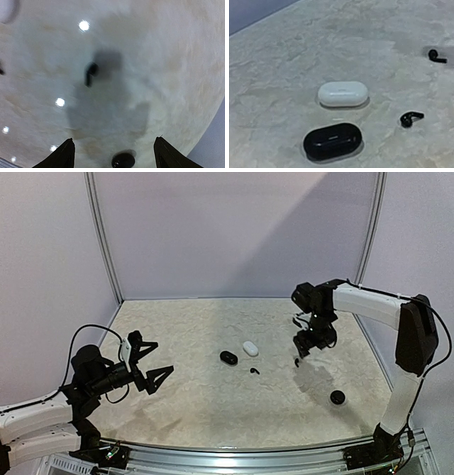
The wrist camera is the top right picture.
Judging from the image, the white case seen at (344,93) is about 7 cm long.
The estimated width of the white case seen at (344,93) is 4 cm.
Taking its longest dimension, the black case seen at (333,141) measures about 7 cm.
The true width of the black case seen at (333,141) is 4 cm.
